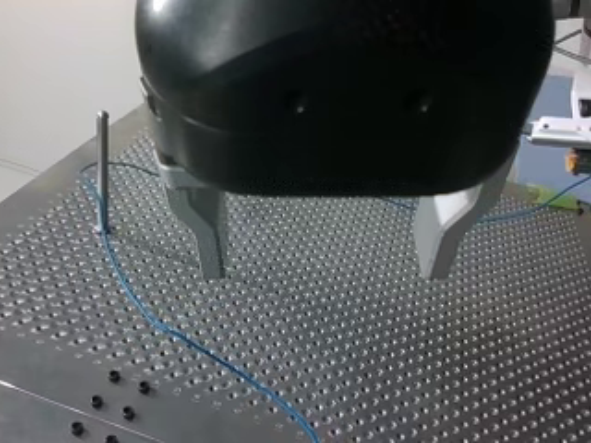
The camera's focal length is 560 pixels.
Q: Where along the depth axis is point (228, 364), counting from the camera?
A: 543 mm
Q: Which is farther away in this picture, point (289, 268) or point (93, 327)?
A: point (289, 268)
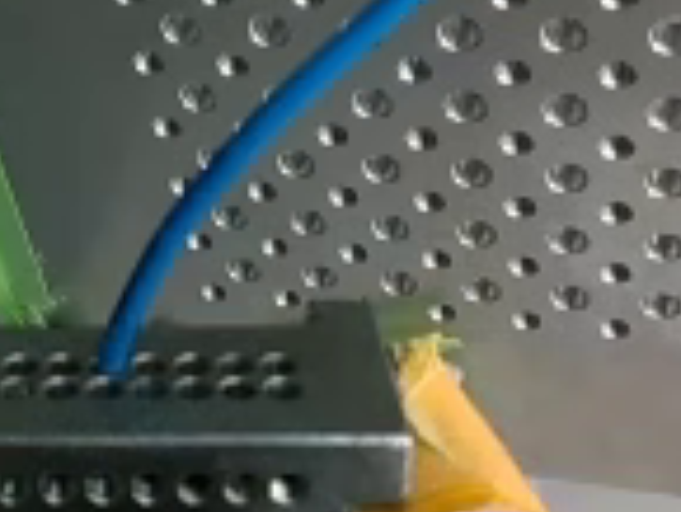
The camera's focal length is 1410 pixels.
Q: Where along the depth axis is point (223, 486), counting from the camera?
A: 106 mm
